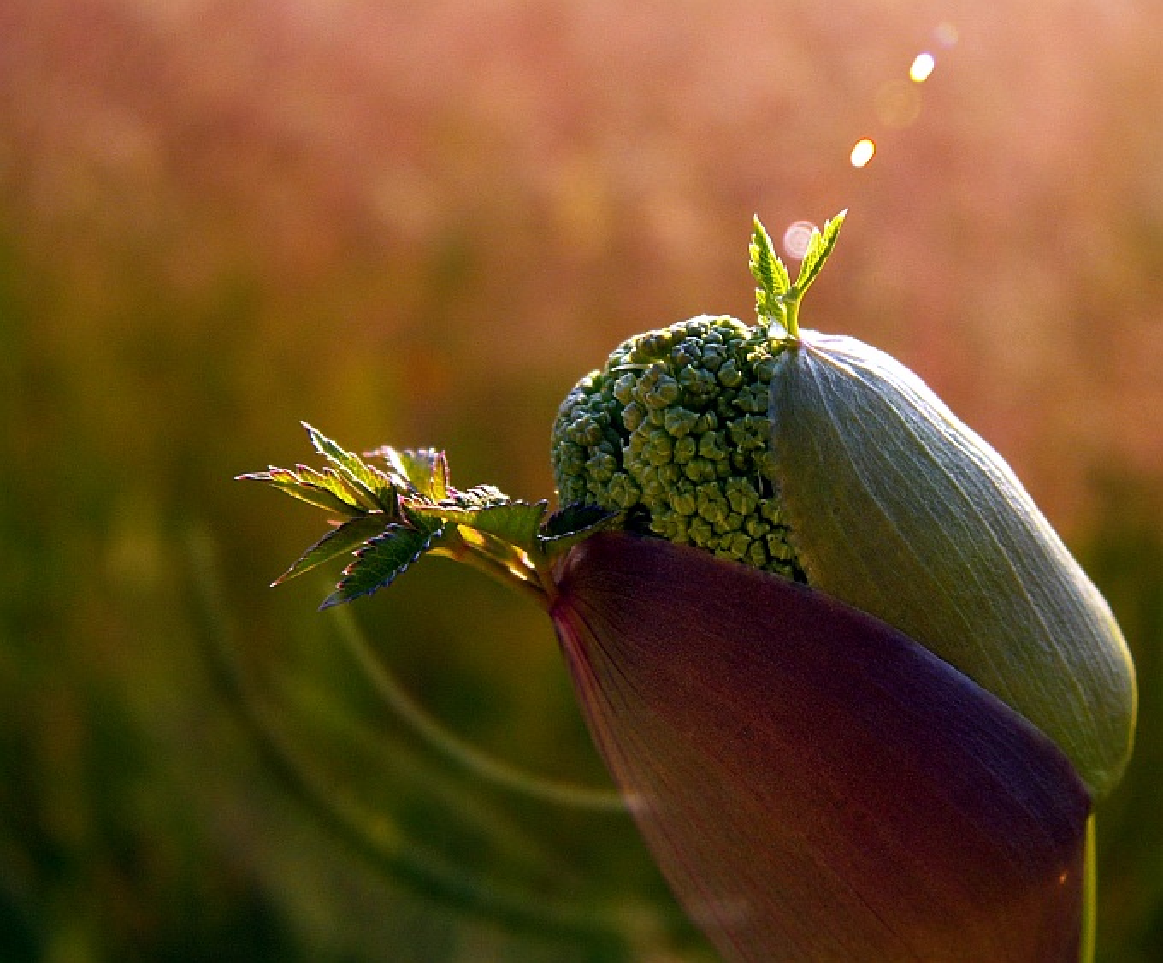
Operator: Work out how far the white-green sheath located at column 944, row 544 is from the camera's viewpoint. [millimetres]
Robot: 165 millimetres
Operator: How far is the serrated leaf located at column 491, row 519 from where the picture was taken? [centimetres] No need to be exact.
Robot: 16 centimetres
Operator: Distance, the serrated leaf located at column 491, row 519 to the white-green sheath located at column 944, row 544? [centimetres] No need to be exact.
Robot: 4 centimetres
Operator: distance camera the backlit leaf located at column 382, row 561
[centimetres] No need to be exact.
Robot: 16 centimetres
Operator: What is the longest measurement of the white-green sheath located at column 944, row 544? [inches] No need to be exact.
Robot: 2 inches
